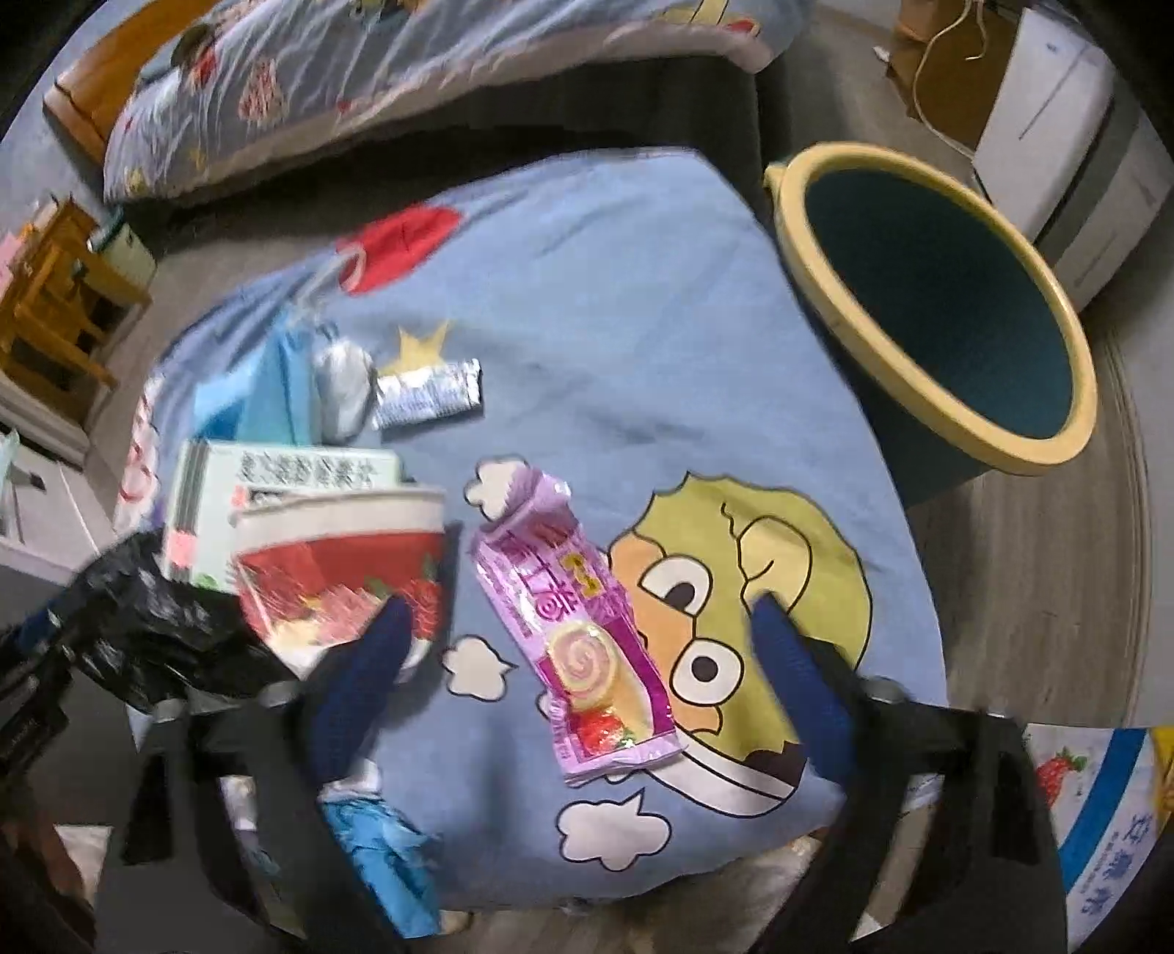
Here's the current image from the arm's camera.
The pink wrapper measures 0.043 m across.
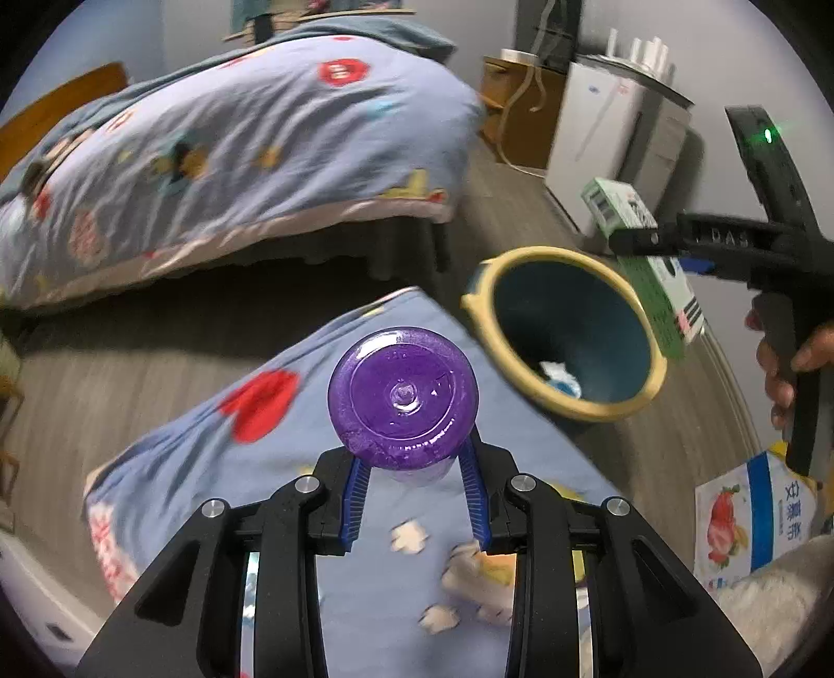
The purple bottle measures 0.040 m across.
